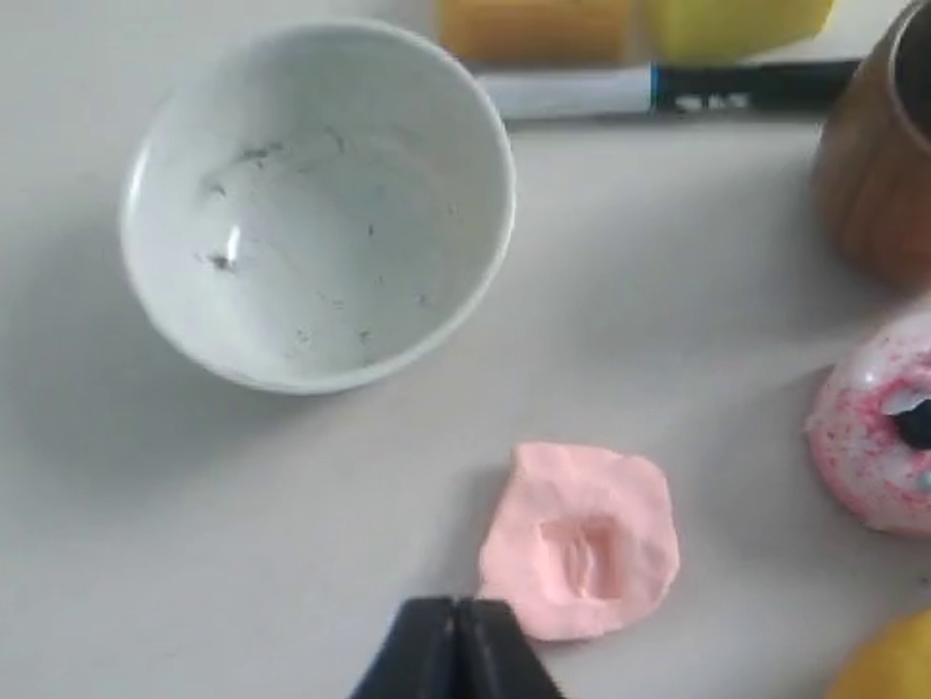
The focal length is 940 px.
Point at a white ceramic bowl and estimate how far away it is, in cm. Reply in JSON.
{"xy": [319, 202], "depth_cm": 34.9}
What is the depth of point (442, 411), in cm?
33.5
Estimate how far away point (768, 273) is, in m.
0.34
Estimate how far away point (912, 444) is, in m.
0.27
